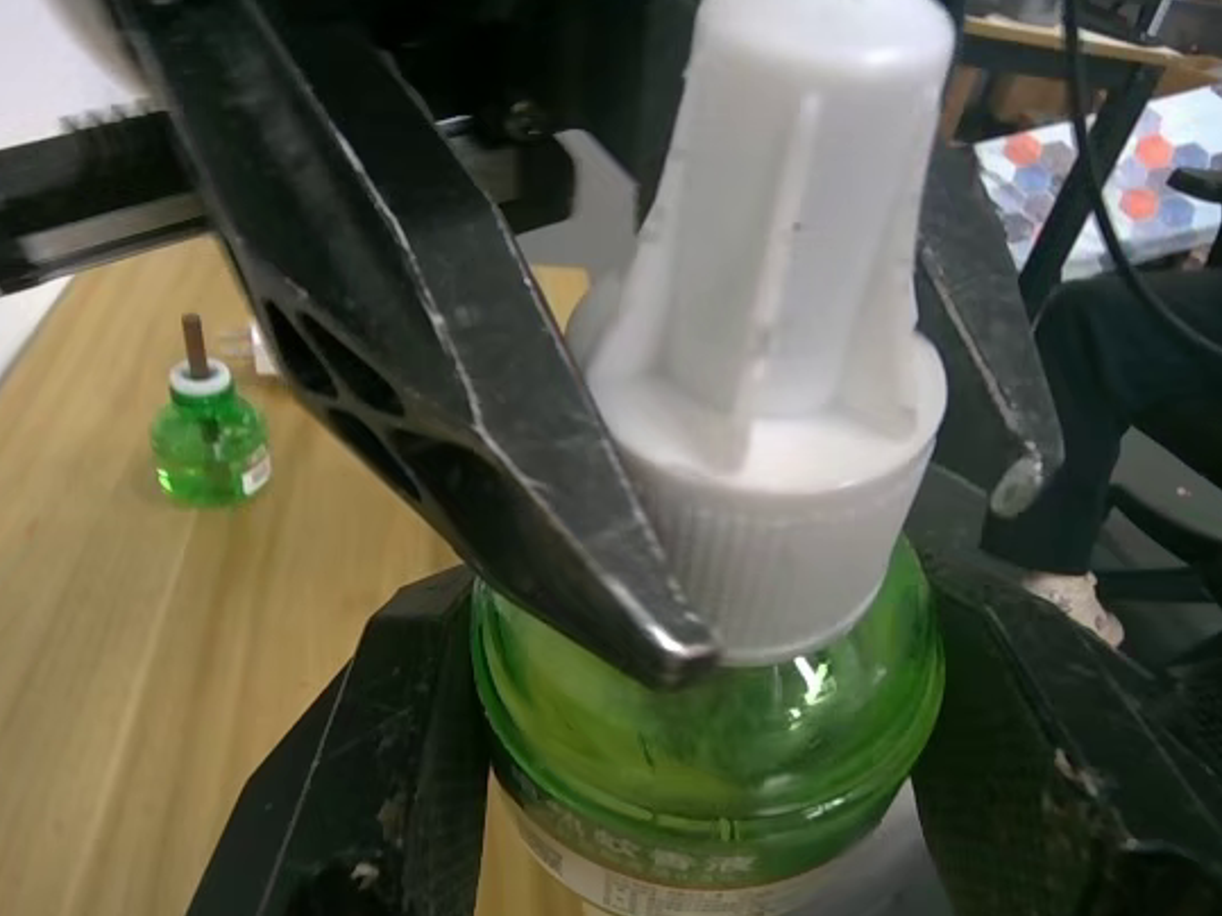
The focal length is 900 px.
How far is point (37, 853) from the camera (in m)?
0.244
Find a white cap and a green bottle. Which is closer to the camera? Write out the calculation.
White cap: at (767, 382), depth ≈ 5.4 cm
Green bottle: at (207, 434), depth ≈ 33.9 cm
Compare the depths: 5.4 < 33.9
Closer to the camera: white cap
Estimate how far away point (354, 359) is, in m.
0.064
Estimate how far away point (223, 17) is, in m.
0.066
